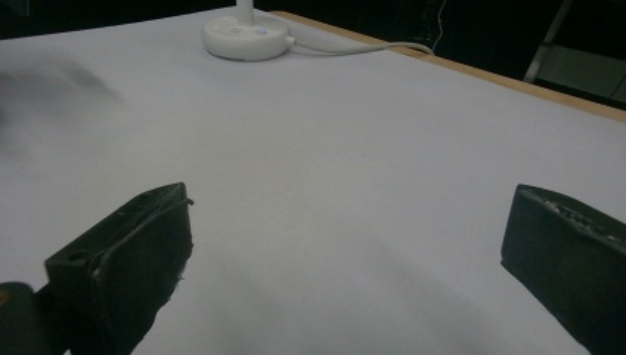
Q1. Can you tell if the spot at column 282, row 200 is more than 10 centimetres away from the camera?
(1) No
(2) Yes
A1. 2

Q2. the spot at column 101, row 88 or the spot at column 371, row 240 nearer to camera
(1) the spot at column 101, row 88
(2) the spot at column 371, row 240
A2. 2

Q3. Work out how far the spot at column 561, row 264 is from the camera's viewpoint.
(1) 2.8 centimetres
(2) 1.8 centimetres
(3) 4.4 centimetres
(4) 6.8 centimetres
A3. 4

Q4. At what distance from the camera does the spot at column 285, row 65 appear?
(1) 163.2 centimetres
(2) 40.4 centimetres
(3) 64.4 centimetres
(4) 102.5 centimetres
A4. 2

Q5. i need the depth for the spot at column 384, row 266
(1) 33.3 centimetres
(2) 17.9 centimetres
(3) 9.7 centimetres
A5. 2

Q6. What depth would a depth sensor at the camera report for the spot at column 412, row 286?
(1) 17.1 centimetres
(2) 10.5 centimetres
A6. 1

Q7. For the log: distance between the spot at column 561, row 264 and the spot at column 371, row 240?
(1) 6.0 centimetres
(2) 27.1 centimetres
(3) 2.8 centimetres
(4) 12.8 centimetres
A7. 4

